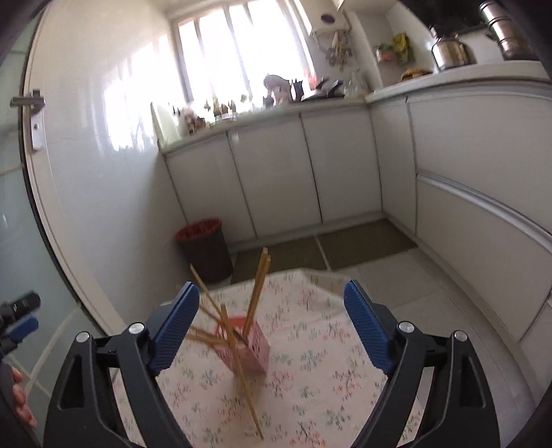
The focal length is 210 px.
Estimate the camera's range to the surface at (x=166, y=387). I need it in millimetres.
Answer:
309 millimetres.
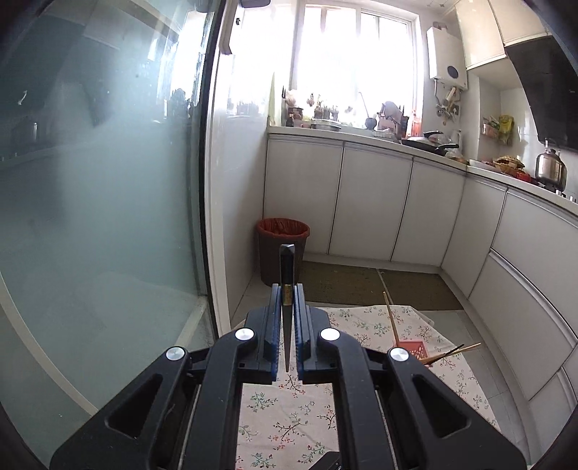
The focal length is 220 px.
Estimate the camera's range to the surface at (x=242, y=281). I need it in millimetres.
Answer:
999 millimetres.
